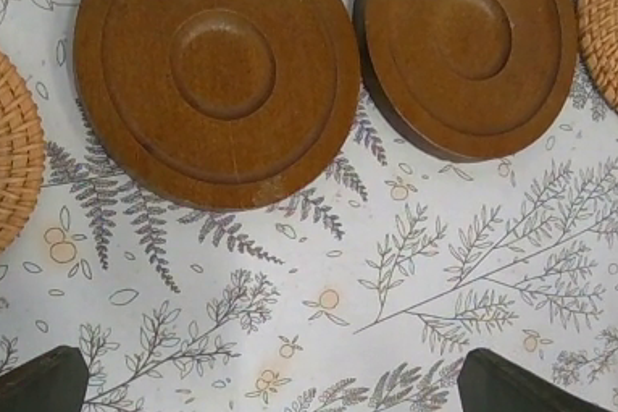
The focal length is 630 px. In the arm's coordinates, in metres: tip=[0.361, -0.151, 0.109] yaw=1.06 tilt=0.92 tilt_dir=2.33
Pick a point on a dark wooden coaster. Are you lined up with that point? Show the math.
Dark wooden coaster: pixel (215, 47)
Where the gripper would land if it went straight down: (183, 327)
Error right in the image ≈ 0.010 m
Error up in the image ≈ 0.105 m
Image right, in the arm's axes = (cos(yaw), sin(yaw)) = (cos(1.06), sin(1.06)) = (0.489, 0.872)
Image up, in the arm's axes = (-sin(yaw), cos(yaw)) = (-0.872, 0.489)
Move = error right * image right + error up * image up = 0.010 * (0.489, 0.872) + 0.105 * (-0.872, 0.489) = (-0.087, 0.060) m
New position = tip + move = (0.361, -0.151) + (-0.087, 0.060) = (0.274, -0.091) m
Distance to move = sqrt((-0.087)^2 + 0.060^2) = 0.106 m
Lined up (within 0.02 m)? 0.106 >= 0.02, so no
